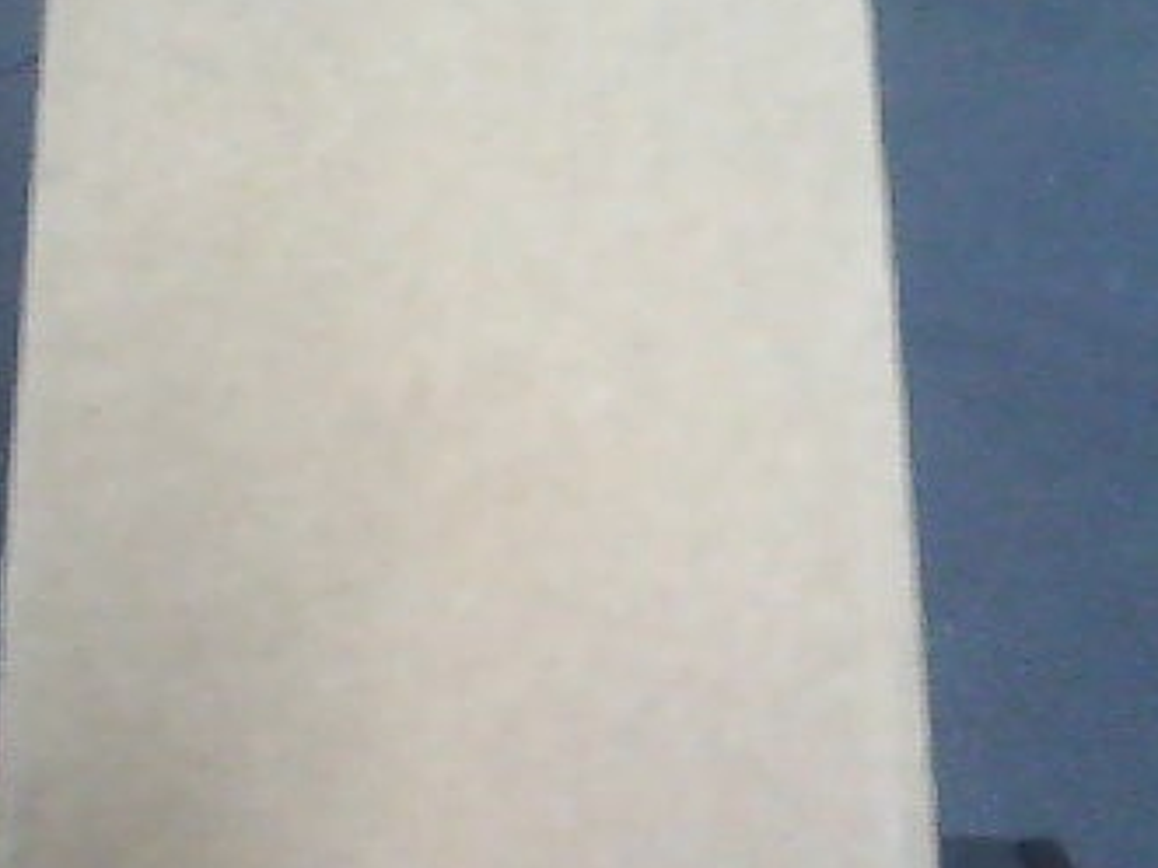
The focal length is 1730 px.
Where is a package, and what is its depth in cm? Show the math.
Position in the image: (460, 334)
Opposite edges: (8, 539), (911, 539)
Span in the image = 911 − 8 = 903 px
Actual span ≈ 4.6 cm
Depth = focal length × actual span / span in the image = 1730 × 4.6 / 903 = 8.8 cm
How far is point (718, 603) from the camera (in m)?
0.088
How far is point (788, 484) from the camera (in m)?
0.090
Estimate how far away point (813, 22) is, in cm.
9.9
